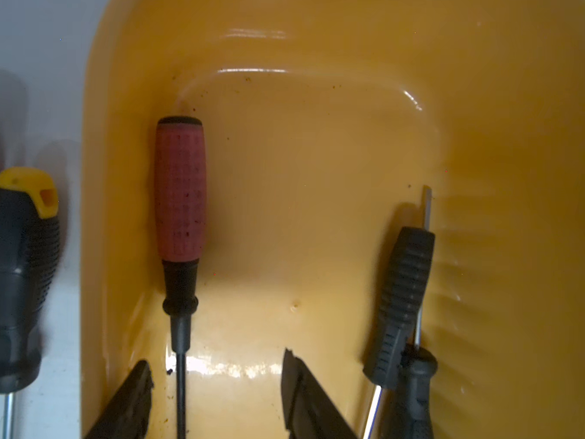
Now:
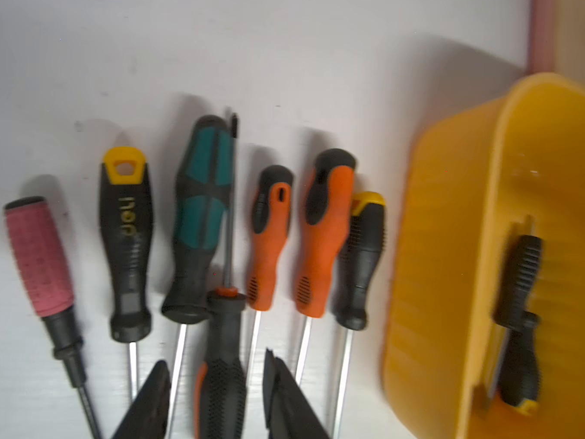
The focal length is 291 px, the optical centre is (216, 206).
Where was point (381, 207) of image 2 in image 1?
[22, 194]
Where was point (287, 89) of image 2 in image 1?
out of view
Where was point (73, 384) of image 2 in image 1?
out of view
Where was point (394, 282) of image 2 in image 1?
hidden
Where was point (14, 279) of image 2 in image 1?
out of view
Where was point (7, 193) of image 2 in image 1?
out of view
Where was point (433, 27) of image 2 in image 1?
out of view
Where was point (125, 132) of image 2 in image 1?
out of view
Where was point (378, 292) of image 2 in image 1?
hidden
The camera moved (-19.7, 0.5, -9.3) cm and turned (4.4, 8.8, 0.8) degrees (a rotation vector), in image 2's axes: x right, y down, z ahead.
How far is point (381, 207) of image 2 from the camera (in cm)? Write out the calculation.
Same point in image 1: (22, 194)
Lens distortion: small
Without the rotation = (22, 194) rotated by (-4.4, -8.8, -0.8) degrees = (-51, 220)
Parallax in x = -51 - 381 = -432 px
Pixels from centre = -51 - 216 = -267 px
Depth = (focal length * move right - pixels from centre * move ahead) / parallax = (291 * (-19.7) - (-267) * (-9.3)) / (-432) = (-5732.7 - 2483.1) / (-432) = -8215.8 / (-432) = 19.0 cm
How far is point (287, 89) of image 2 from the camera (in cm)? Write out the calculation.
Same point in image 1: out of view, so can't triangulate
Estimated depth ~ 19.7 cm
